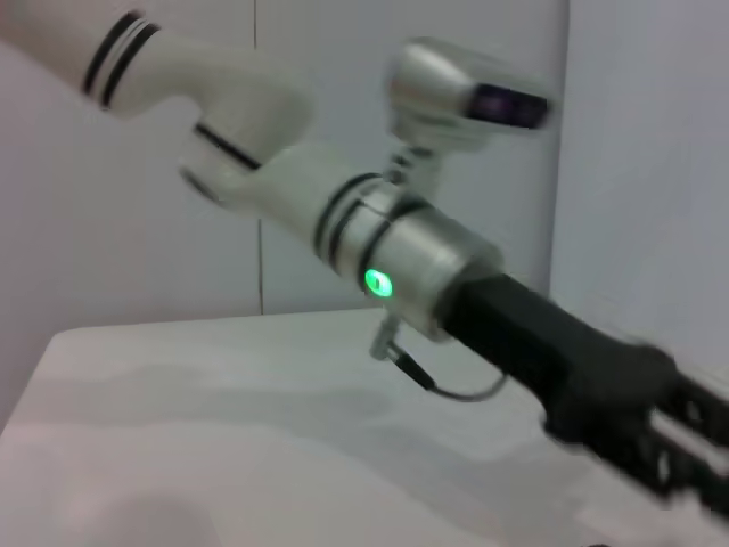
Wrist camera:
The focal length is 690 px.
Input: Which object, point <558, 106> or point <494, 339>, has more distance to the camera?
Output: point <558, 106>
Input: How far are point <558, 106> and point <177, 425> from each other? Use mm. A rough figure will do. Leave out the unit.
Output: 583
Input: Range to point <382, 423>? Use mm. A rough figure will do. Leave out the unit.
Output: 545
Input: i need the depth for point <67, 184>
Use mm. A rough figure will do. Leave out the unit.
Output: 740
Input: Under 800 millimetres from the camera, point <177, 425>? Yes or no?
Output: Yes
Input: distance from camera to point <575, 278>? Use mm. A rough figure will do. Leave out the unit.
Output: 796
